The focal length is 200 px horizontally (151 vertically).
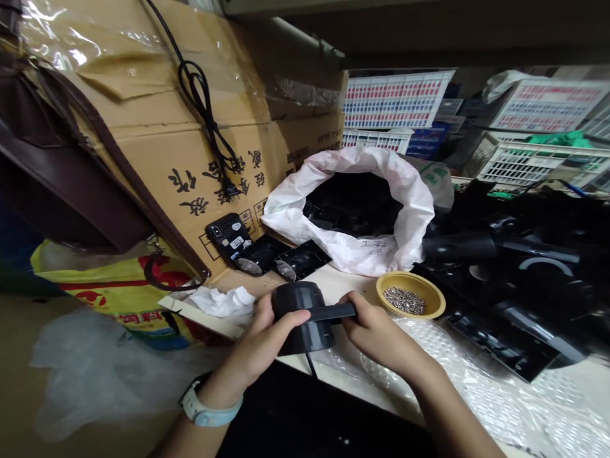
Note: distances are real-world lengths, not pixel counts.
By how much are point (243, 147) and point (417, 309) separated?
1.566ft

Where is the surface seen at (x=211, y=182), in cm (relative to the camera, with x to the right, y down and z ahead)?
(-14.9, -9.7, 31.7)

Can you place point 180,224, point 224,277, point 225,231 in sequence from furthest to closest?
point 224,277, point 225,231, point 180,224

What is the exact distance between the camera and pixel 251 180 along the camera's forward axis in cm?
40.3

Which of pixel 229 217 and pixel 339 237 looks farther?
pixel 339 237

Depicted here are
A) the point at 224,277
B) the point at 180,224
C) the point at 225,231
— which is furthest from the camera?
the point at 224,277

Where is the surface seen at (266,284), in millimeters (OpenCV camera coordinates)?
(-77, 144, 398)

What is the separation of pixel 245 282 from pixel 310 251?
160 millimetres

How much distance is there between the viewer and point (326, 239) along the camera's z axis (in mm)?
480

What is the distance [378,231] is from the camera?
473mm

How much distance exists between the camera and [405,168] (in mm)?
353

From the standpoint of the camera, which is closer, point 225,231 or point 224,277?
point 225,231

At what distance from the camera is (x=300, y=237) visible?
45.7cm

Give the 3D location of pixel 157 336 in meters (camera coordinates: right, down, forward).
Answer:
(-0.537, 0.521, 0.740)

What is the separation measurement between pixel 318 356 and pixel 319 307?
10.2 centimetres

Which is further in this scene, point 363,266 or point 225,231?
point 363,266

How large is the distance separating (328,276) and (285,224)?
179 mm

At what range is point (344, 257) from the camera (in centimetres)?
46.5

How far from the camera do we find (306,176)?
437 millimetres

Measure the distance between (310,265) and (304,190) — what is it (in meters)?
0.223

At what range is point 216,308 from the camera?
337 millimetres

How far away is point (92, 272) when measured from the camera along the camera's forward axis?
0.461 metres

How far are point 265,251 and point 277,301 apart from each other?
0.188 m
